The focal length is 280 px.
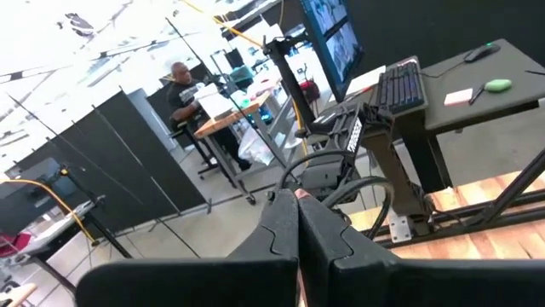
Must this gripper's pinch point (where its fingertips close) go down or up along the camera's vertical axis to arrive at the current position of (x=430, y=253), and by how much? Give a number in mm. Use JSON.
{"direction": "down", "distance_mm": 231}

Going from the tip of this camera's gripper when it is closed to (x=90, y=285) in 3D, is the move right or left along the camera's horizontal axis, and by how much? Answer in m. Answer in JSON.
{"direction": "left", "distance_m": 0.033}

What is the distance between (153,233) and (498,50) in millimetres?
4101

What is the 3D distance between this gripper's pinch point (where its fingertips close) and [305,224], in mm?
28

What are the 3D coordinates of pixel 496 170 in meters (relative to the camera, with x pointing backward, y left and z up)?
(-1.820, -1.477, -0.091)

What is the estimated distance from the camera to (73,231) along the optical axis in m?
2.441

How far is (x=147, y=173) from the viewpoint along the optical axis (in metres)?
3.476

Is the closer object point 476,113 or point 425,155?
point 476,113

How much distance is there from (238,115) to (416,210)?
2.298 metres

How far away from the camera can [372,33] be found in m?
2.013

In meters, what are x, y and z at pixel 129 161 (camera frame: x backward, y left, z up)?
(-3.408, 1.799, -0.063)

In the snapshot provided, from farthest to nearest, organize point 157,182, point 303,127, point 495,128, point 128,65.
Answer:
point 128,65
point 157,182
point 495,128
point 303,127

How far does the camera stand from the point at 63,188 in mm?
2375

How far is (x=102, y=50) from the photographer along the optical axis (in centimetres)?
397.2

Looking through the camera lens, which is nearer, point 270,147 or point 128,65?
point 270,147

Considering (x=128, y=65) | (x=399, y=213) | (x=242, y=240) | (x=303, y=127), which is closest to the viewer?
(x=399, y=213)

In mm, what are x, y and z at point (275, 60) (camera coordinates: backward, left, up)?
(-1029, -3, 360)

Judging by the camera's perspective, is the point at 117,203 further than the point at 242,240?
Yes

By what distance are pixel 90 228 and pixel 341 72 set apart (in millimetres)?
2925

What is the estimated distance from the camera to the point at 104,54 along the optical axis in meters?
3.997

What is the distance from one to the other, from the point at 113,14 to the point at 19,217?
3325 millimetres

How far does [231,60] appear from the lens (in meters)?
4.284

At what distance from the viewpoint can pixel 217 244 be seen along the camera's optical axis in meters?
2.868

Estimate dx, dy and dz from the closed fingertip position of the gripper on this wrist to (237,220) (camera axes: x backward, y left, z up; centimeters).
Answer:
(-296.7, 42.8, -69.2)

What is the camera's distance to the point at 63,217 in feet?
8.050

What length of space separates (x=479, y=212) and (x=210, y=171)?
4.603 meters

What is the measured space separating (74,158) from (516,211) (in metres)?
4.096
